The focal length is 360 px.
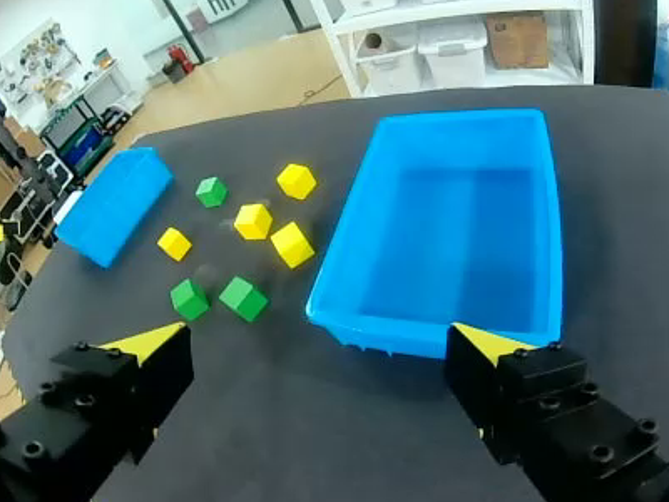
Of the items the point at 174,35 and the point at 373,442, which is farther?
the point at 174,35

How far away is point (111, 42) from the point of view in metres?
3.965

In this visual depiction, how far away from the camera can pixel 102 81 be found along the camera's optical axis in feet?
13.521

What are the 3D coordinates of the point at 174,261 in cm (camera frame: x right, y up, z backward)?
(-22.3, -2.0, -46.3)

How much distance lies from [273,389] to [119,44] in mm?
5959

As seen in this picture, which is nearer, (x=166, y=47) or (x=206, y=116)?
(x=206, y=116)

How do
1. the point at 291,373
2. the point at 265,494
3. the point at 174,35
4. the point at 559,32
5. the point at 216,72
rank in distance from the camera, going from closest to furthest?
the point at 265,494 < the point at 291,373 < the point at 559,32 < the point at 216,72 < the point at 174,35

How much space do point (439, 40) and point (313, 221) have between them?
1276mm

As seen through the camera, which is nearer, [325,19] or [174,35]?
[325,19]

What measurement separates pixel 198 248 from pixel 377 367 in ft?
0.983

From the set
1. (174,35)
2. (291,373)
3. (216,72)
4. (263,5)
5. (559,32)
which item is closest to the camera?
(291,373)

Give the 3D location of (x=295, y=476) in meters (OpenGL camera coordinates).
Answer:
(-0.031, -0.185, -0.245)

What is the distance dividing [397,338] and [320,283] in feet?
0.233

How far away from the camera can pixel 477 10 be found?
1.020 meters

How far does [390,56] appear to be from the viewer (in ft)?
4.376

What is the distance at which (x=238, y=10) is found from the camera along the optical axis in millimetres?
3137

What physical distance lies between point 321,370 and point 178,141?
0.641m

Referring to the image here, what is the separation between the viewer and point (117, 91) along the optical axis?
436.4 centimetres

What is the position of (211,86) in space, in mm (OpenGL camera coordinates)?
(-1248, 1630, -3128)

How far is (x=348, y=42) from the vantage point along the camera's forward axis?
4.776ft

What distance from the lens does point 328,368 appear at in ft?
0.967

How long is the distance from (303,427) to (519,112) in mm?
340

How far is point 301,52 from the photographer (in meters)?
2.716
